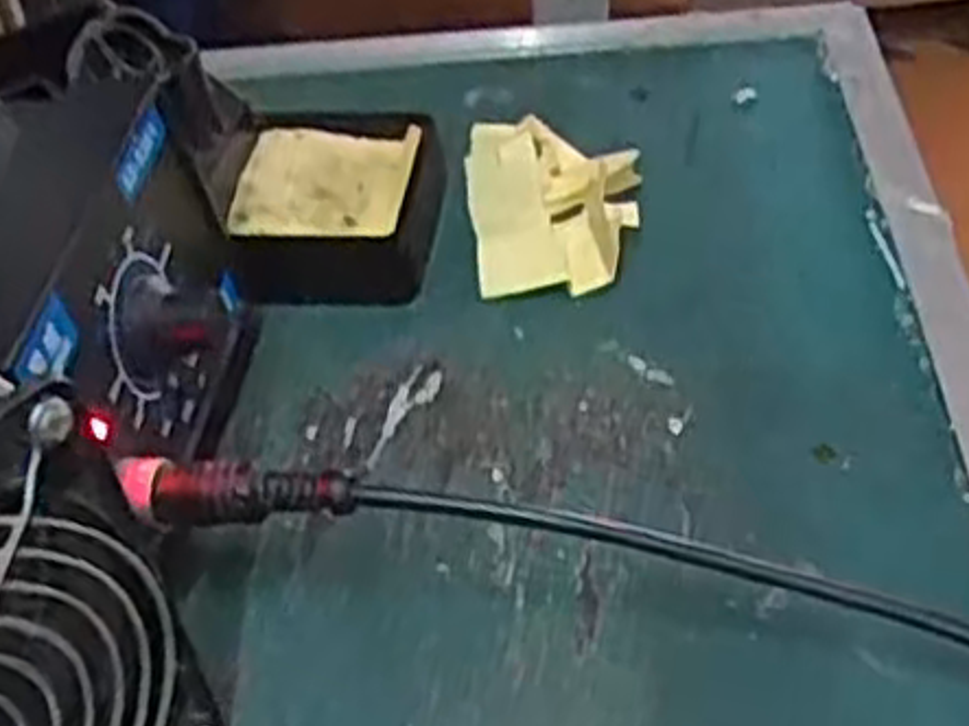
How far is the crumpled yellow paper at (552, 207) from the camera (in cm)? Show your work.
Endpoints: (531, 115), (531, 294)
Real size ~ 5.8 cm
Apparent size = 294 - 115 = 179 px
Focal length ~ 1370 px
Depth = focal length * real size / apparent size = 1370 * 5.8 / 179 = 44.4 cm
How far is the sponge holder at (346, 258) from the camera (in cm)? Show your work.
Endpoints: (227, 238), (435, 238)
Real size ~ 6.7 cm
Apparent size = 435 - 227 = 208 px
Depth = focal length * real size / apparent size = 1370 * 6.7 / 208 = 44.1 cm
